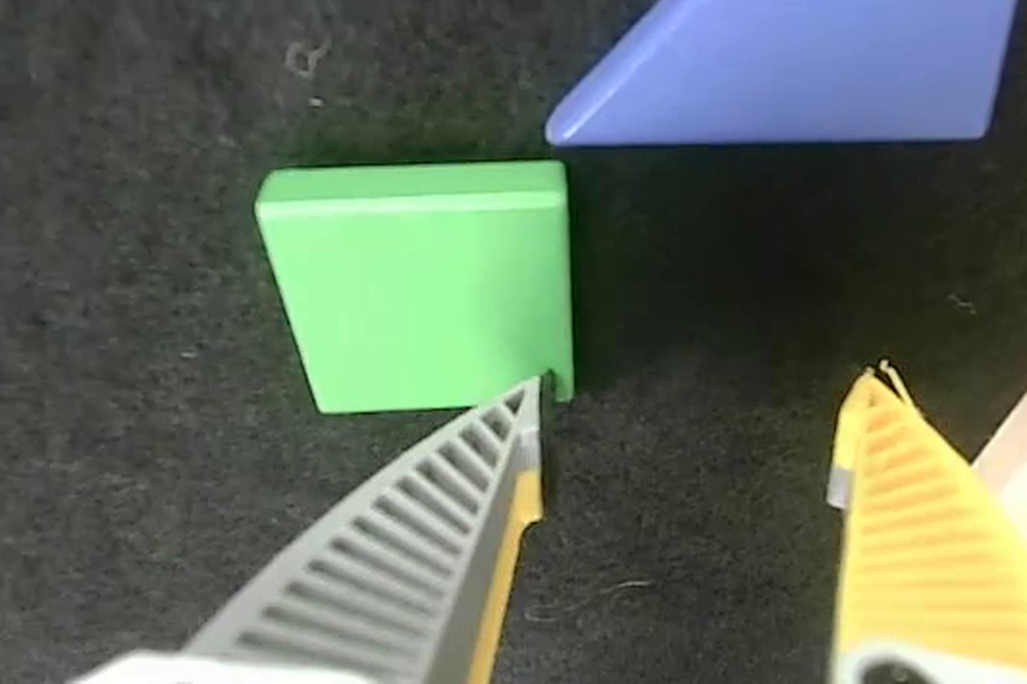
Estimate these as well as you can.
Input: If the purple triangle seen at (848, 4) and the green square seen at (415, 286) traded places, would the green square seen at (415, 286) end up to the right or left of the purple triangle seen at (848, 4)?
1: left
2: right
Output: 2
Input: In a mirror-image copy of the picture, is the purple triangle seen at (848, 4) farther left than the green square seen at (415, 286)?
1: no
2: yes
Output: 2
